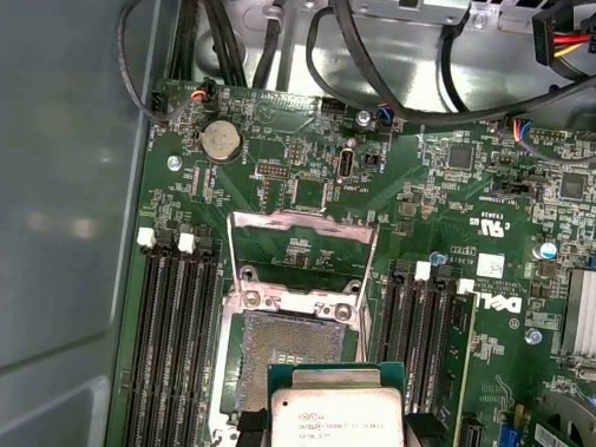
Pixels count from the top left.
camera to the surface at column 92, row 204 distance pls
20.8 cm.
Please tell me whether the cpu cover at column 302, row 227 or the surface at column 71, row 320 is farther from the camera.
The cpu cover at column 302, row 227.
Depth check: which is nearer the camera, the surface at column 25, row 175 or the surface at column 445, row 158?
The surface at column 25, row 175.
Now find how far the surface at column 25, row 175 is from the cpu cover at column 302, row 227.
12.6 cm.
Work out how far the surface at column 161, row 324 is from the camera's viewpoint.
24.0 cm.
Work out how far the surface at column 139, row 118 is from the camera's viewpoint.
24.3 cm.
